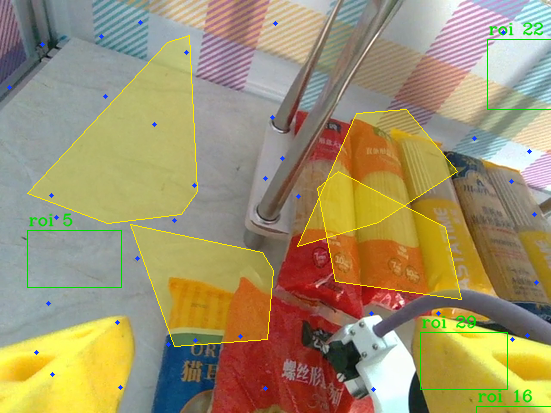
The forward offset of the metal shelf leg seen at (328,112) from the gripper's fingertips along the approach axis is 18.8 cm.
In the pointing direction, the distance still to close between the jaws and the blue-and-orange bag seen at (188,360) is 13.4 cm.
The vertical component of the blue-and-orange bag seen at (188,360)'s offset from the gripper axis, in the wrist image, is 17.3 cm down.
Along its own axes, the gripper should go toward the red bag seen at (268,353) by 0.2 cm left and 15.1 cm down.
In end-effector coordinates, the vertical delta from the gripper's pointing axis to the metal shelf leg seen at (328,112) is 2.6 cm up.
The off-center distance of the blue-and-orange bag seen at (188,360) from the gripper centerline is 7.1 cm left.
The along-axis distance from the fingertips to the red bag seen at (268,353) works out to 12.3 cm.
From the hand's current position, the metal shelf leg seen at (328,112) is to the right.
